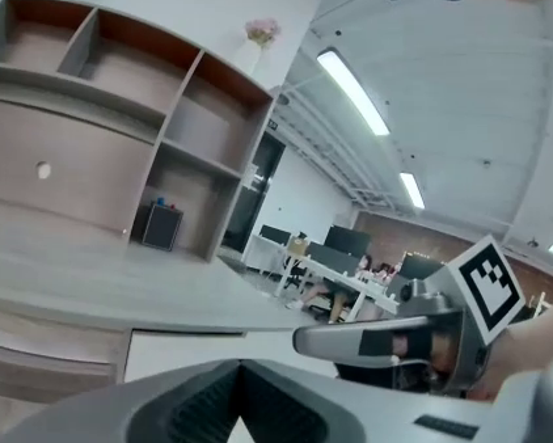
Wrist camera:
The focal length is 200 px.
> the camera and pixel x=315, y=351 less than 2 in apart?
No.
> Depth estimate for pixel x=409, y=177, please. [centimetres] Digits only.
286.5
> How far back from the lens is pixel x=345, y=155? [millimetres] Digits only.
3542
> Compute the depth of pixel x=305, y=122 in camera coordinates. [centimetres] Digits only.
327.3
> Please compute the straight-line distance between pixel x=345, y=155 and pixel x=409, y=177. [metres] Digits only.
1.139
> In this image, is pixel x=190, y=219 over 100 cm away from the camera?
No.
